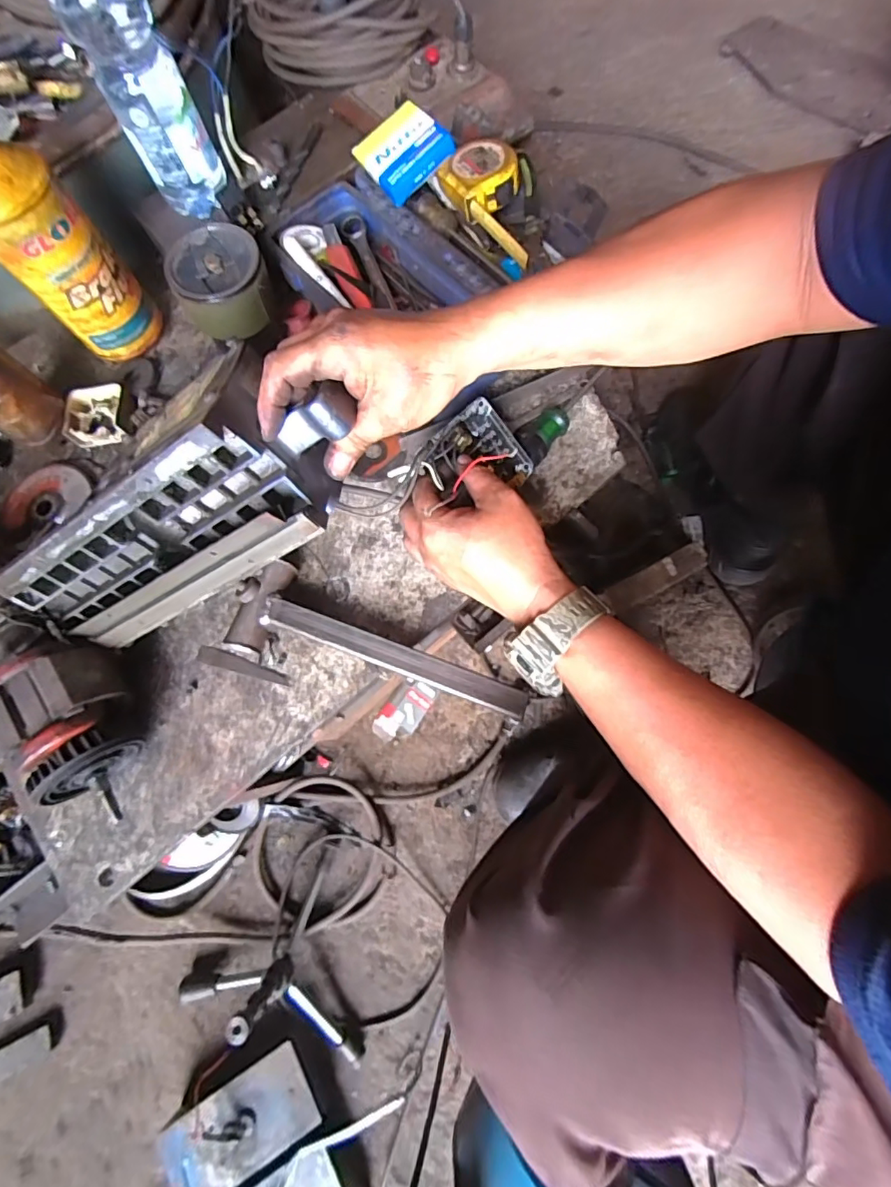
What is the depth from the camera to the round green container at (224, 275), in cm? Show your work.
Edges: (217, 222), (217, 340)
Real size parallel to the image plane ≈ 11.3 cm
Size in pixels = 340 - 222 = 118 px
Focal length ≈ 540 px
Depth = focal length × real size / size in pixels = 540 × 11.3 / 118 = 51.7 cm
